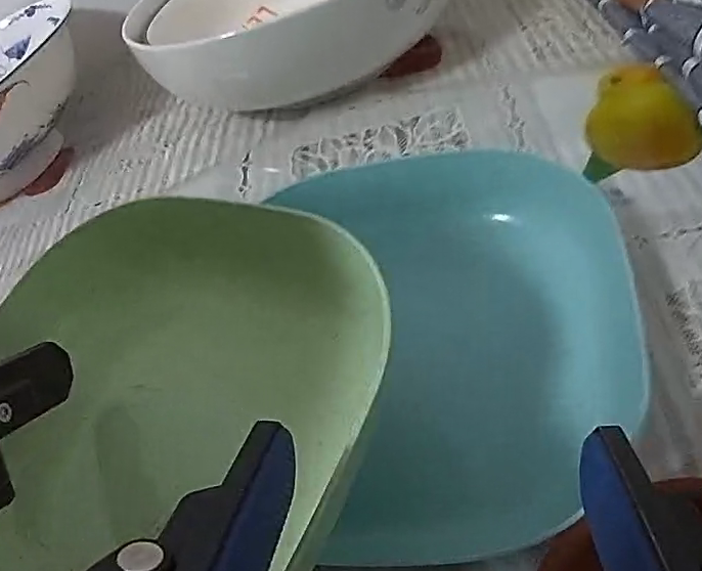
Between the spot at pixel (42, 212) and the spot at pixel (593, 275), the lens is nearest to the spot at pixel (593, 275).
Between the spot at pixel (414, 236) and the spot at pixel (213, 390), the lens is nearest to the spot at pixel (213, 390).
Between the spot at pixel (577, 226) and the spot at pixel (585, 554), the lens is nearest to the spot at pixel (585, 554).
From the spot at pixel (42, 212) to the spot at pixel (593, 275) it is 12.1 inches.
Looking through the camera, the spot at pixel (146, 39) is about 12.9 inches away.
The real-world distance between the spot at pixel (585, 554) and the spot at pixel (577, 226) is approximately 4.2 inches.
